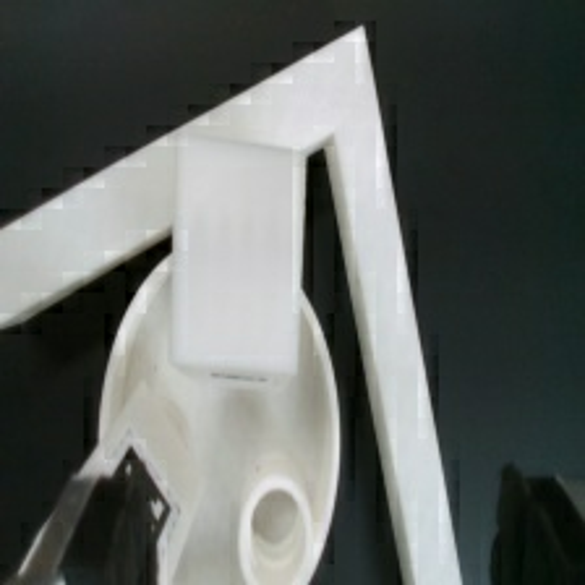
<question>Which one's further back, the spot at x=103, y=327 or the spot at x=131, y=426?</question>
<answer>spot at x=103, y=327</answer>
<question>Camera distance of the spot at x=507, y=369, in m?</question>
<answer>0.217</answer>
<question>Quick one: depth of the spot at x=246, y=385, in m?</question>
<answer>0.196</answer>
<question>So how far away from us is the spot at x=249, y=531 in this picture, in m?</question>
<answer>0.181</answer>
